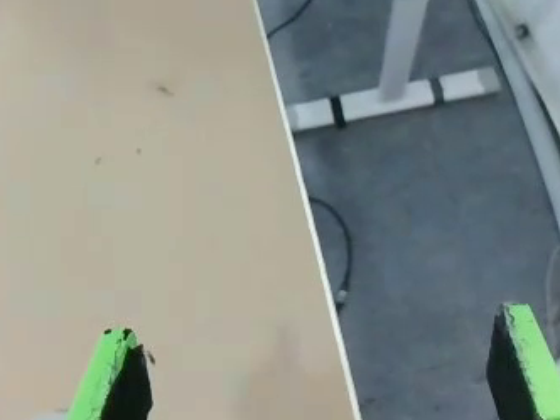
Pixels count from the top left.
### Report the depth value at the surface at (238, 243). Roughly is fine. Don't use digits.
fifteen inches

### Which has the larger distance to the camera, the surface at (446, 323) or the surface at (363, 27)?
the surface at (363, 27)

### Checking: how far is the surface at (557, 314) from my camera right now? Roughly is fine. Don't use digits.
forty-five inches

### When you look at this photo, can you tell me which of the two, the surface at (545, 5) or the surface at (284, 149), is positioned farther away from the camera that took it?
the surface at (545, 5)

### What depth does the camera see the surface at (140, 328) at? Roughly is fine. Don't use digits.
fourteen inches

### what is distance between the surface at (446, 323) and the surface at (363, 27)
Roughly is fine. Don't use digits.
twenty-seven inches

